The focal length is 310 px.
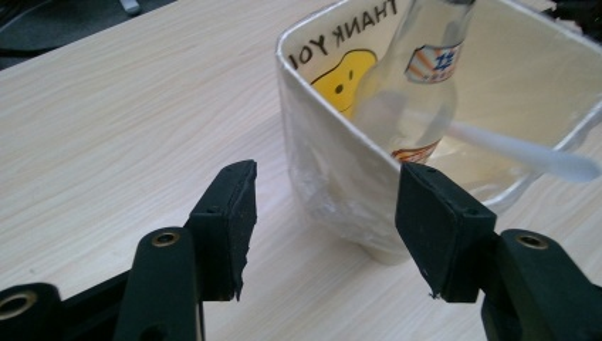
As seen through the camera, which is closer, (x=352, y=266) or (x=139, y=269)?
(x=139, y=269)

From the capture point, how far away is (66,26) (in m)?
1.457

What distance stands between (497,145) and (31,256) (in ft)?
1.356

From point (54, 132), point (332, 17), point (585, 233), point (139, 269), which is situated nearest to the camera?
point (139, 269)

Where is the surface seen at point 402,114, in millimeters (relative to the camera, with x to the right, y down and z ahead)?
(57, -31, 170)

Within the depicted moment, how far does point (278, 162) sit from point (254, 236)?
80 mm

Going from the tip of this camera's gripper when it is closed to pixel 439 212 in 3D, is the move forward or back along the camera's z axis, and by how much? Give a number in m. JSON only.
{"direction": "back", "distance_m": 0.032}

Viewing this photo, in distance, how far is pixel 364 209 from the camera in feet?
0.571

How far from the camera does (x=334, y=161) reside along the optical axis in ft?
0.569

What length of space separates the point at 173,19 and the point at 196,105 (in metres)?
0.179

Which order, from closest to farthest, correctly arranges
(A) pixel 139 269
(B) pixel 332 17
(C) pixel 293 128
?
(A) pixel 139 269 → (C) pixel 293 128 → (B) pixel 332 17

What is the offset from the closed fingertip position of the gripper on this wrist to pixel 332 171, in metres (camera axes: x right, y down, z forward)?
(0.009, -0.006, 0.067)

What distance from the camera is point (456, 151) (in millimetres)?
293

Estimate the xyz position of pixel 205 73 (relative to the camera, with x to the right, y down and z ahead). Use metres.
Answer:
(-0.118, -0.121, 0.385)

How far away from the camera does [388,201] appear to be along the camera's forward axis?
156 mm

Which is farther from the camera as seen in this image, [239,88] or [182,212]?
[239,88]

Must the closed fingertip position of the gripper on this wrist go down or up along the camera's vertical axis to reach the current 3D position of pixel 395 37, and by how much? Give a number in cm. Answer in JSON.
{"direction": "up", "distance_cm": 7.4}

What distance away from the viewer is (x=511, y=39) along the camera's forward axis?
0.216m

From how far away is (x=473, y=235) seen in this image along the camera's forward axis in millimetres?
73

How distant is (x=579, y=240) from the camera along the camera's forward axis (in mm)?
268

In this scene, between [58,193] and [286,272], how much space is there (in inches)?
9.45

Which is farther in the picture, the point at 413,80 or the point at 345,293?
the point at 345,293

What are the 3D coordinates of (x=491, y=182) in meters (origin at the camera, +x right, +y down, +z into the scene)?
(0.092, 0.006, 0.145)

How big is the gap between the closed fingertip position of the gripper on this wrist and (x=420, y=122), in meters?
0.089

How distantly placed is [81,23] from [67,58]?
4.621 feet

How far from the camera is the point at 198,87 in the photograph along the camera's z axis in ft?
1.223

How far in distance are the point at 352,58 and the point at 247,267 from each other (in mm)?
196
